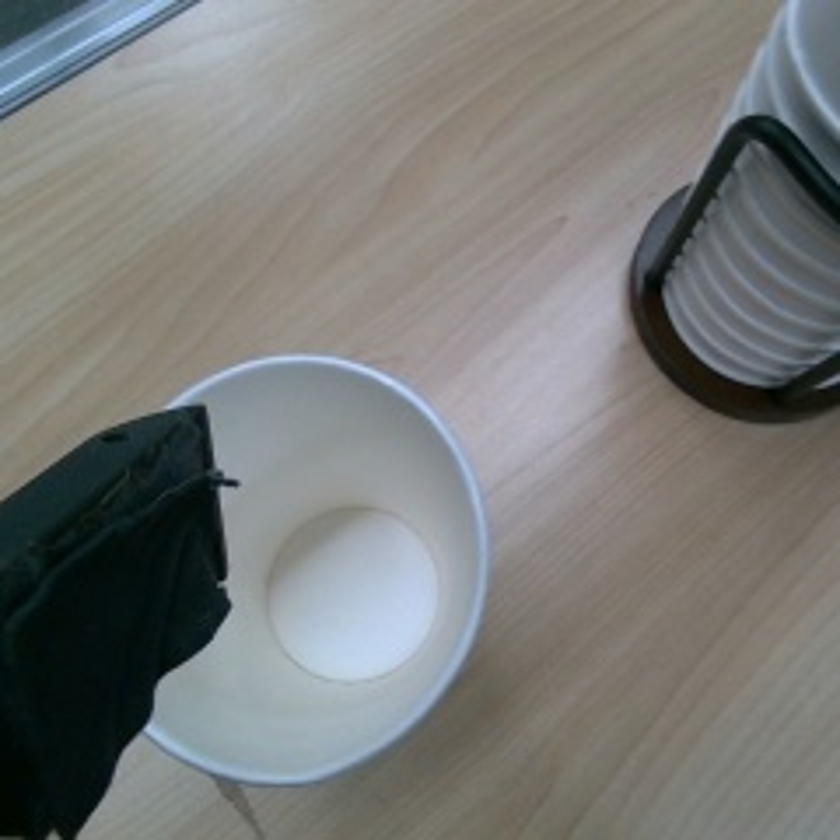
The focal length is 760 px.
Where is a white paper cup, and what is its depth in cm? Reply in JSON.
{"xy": [323, 670], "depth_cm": 25.7}
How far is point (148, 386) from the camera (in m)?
0.283
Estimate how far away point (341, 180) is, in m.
0.315
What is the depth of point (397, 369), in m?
0.292
